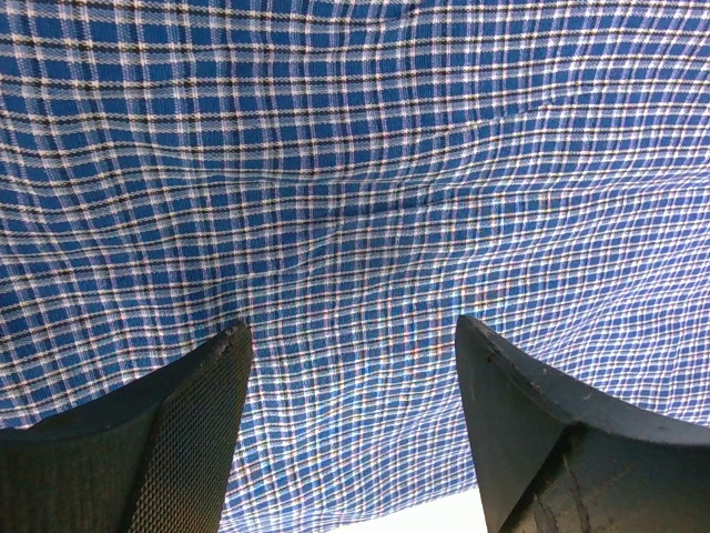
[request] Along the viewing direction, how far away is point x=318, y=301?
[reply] ~15.6cm
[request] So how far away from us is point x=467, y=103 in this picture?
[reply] ~13.8cm
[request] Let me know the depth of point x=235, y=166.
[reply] ~12.5cm
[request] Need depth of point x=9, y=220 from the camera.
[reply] ~11.3cm
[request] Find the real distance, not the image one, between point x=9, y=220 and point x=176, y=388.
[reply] ~6.4cm
